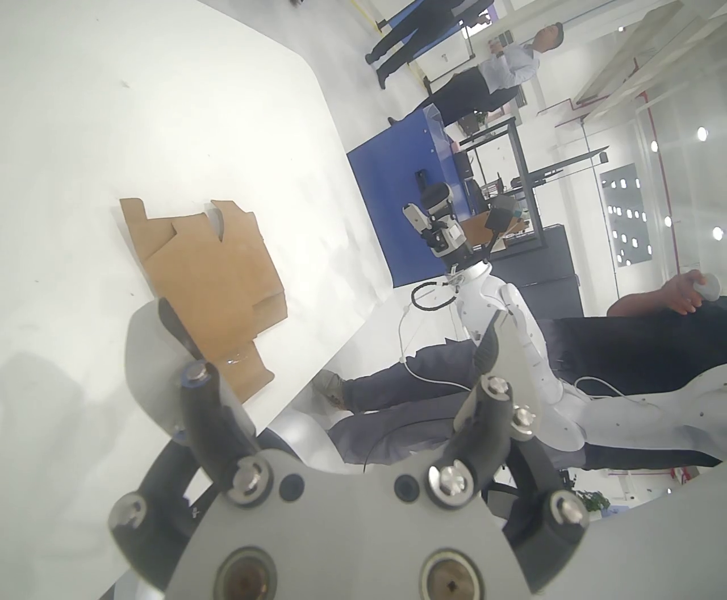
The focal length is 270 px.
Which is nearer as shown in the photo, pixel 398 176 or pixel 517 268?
pixel 398 176

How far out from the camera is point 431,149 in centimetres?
64.8

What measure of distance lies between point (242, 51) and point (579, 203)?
5.850m

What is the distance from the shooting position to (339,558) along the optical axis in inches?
1.86

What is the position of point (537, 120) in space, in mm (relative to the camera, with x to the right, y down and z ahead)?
(3779, -3662, 5309)

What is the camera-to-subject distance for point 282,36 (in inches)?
64.20

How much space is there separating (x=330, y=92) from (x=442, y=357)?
2073mm

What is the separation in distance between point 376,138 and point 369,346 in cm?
130.2

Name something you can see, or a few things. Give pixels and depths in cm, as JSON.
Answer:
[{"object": "carton", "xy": [209, 278], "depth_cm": 28.8}]

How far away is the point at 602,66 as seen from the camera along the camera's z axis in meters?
4.420

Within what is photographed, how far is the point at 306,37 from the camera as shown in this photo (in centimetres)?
189.2

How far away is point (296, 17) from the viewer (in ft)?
5.987

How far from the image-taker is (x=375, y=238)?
695 mm

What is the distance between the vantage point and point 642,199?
4.179 metres

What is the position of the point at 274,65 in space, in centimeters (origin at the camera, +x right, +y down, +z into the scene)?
(-15.1, -44.9, 50.1)

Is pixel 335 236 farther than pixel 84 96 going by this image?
Yes

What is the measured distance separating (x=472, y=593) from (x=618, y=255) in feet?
21.077

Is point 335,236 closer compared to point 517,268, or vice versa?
point 335,236
